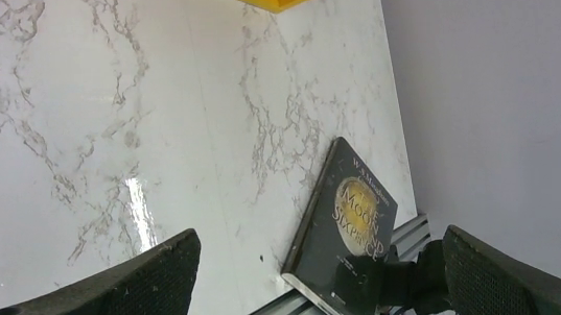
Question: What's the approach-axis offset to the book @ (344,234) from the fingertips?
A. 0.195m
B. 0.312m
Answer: A

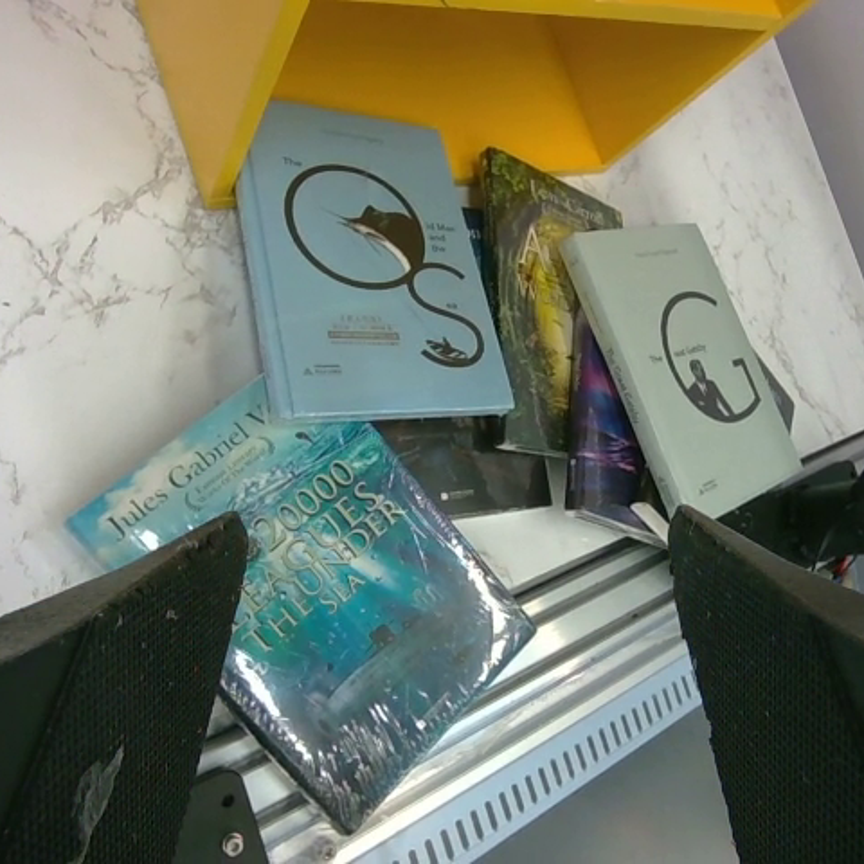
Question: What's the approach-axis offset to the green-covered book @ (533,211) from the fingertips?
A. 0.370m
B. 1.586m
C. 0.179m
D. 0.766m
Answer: A

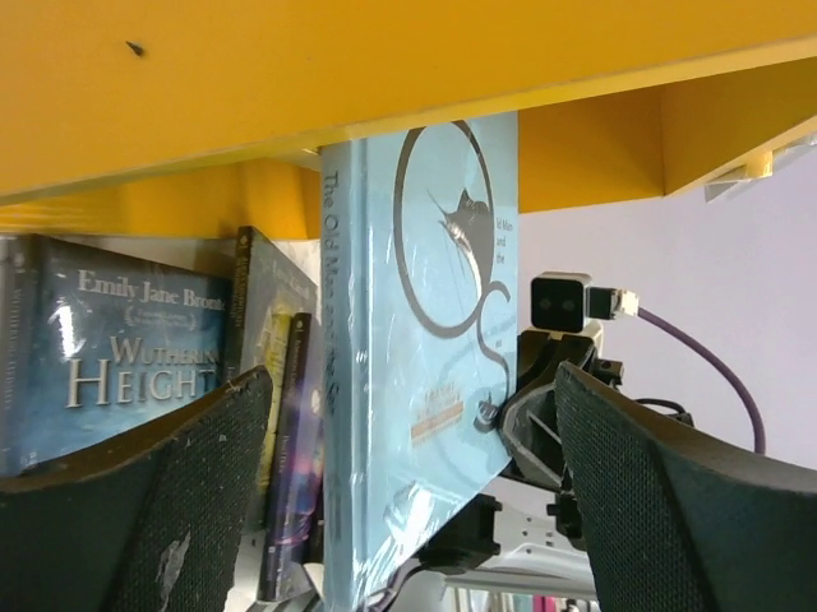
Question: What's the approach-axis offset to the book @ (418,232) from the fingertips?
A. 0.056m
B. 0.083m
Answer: A

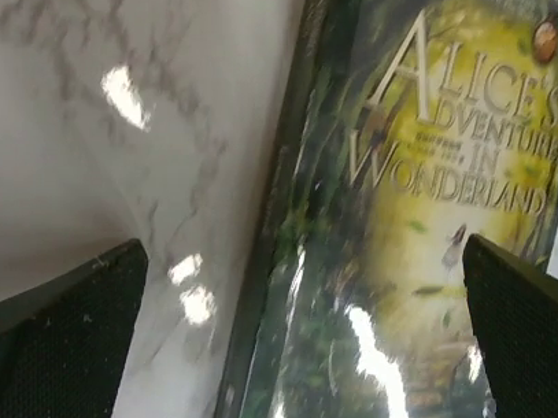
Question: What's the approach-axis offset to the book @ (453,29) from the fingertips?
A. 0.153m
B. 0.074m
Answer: B

